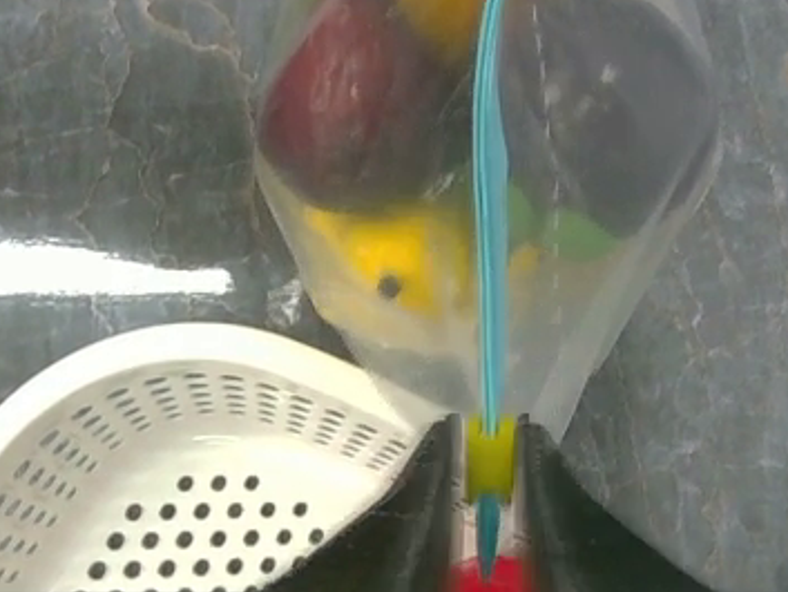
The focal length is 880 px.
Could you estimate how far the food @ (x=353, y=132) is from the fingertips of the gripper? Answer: about 99 millimeters
